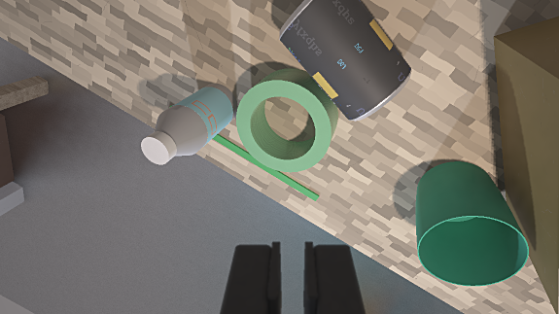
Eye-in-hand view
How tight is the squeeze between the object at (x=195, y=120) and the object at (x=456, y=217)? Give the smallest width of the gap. 241 mm
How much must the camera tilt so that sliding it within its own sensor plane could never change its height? 35°
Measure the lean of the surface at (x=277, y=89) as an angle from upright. 90°
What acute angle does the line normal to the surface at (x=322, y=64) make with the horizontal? 69°
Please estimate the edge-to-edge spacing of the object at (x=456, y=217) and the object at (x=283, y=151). 116 mm
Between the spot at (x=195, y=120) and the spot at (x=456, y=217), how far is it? 266 mm
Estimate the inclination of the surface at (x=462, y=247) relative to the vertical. 2°
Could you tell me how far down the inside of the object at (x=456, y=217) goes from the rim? 95 mm
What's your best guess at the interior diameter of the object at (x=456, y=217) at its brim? 90 mm
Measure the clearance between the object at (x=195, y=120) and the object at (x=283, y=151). 19 mm
